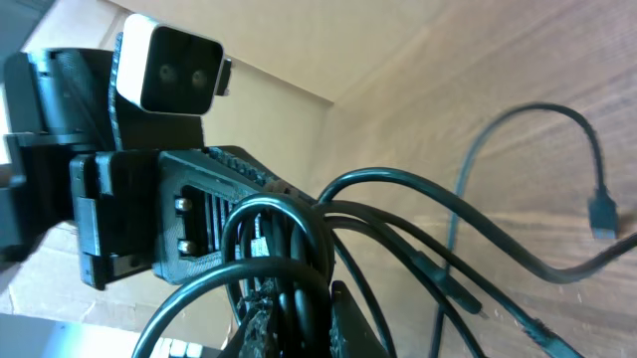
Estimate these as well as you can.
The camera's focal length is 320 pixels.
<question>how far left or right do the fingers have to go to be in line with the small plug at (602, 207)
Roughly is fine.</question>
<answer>21 centimeters to the right</answer>
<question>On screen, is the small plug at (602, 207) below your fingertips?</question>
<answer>nope</answer>
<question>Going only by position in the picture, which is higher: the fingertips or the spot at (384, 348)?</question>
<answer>the fingertips</answer>
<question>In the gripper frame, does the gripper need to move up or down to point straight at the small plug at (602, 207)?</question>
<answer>down</answer>
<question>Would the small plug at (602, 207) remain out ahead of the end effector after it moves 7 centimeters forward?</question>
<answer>yep</answer>
